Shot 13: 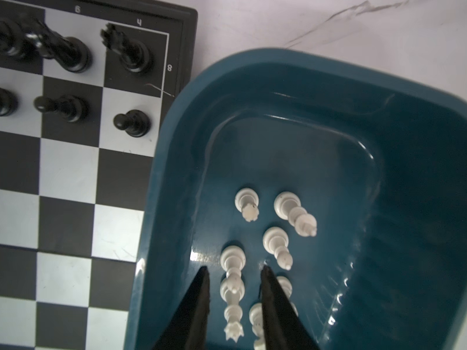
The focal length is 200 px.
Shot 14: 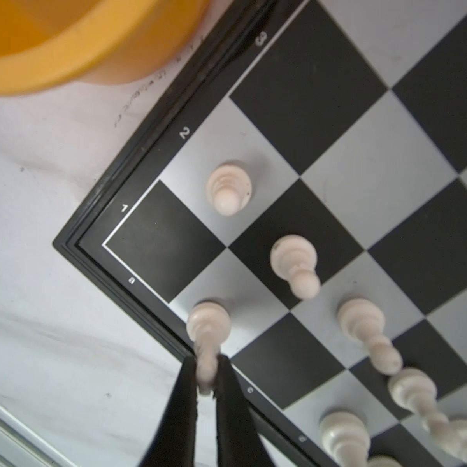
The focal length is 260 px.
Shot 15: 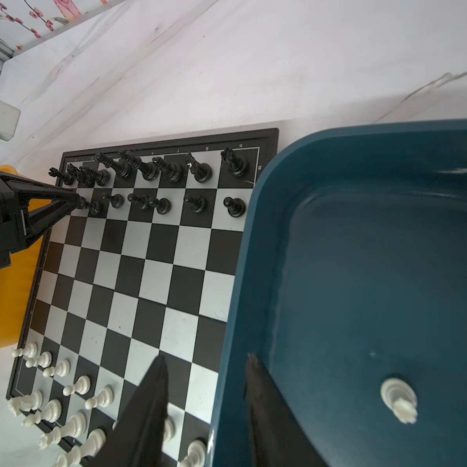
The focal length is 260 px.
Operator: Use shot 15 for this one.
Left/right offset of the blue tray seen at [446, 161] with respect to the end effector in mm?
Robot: 141 millimetres right
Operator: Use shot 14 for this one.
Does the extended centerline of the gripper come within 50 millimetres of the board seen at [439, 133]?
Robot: No
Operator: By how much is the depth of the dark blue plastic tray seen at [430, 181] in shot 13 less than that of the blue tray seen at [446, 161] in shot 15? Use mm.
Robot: 33 millimetres
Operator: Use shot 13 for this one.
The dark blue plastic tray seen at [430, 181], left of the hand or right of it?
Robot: Right
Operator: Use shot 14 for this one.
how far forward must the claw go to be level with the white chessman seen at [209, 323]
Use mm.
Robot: 13 millimetres
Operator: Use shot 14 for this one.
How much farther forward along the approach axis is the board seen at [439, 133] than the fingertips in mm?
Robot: 23 millimetres
